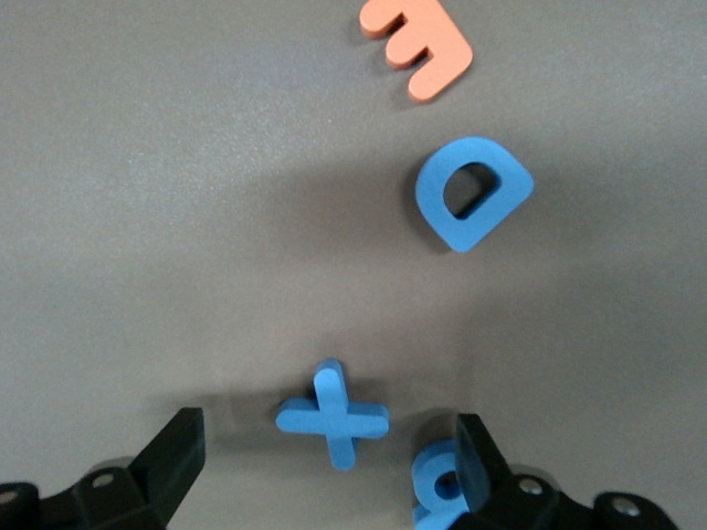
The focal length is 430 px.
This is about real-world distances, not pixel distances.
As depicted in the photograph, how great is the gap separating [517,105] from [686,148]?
5.4 centimetres

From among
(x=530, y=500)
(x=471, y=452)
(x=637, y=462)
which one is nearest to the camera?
(x=530, y=500)

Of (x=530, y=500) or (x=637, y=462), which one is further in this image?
(x=637, y=462)

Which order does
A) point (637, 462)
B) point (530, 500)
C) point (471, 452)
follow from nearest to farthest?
1. point (530, 500)
2. point (471, 452)
3. point (637, 462)

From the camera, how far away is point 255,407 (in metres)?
0.152

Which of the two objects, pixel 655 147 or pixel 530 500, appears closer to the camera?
pixel 530 500

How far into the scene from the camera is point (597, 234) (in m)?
0.136

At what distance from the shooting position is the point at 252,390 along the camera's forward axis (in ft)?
0.495

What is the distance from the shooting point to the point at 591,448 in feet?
0.494

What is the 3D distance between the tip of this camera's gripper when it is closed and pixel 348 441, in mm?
20

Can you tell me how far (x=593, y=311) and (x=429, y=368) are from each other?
5.8 centimetres

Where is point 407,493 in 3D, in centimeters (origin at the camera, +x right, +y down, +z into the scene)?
(1.8, 8.2, 15.7)

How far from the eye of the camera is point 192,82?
132mm

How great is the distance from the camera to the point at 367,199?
137mm

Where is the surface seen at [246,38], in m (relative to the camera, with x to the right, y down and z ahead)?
(-0.033, -0.070, 0.129)

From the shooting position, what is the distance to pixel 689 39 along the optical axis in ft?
0.410

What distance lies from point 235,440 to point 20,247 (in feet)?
0.326

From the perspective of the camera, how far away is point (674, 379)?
145mm

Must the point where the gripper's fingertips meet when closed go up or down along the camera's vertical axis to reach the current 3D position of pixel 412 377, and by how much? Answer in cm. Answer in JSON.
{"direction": "up", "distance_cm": 2.5}

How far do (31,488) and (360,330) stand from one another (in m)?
0.095

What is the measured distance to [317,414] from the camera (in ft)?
0.473

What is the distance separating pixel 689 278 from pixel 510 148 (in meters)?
0.073

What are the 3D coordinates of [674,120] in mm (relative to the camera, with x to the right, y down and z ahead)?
(97, -45, 129)

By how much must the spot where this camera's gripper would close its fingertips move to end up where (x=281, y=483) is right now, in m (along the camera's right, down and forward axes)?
(-0.018, 0.017, -0.006)

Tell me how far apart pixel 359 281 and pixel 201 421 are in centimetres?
7.4

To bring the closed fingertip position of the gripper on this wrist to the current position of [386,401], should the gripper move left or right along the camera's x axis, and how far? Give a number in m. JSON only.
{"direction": "right", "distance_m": 0.021}

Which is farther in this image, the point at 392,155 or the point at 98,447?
the point at 98,447
